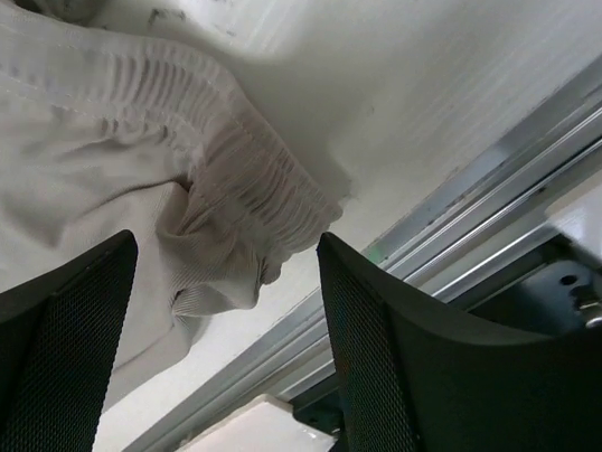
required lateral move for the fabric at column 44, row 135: Left
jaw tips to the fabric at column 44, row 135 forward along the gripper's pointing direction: 3.1cm
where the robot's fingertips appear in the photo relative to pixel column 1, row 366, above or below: Above
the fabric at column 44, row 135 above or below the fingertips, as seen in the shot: Above
